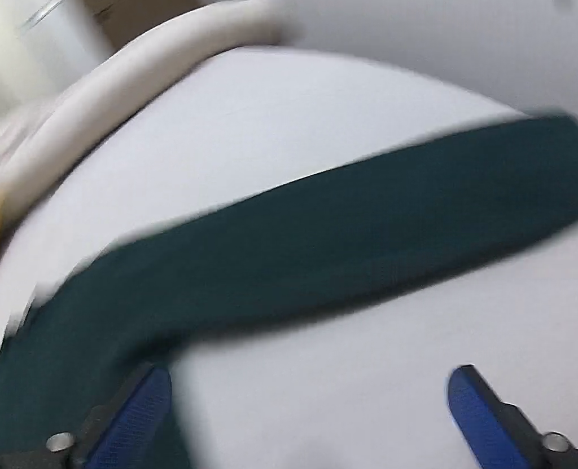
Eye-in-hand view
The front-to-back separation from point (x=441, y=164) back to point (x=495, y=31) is 402 mm.
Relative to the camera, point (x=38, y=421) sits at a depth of 276 mm.
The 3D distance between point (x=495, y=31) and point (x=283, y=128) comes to 712 mm.
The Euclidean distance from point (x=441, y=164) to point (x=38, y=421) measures 488 mm.
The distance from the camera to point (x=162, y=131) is 598 mm.
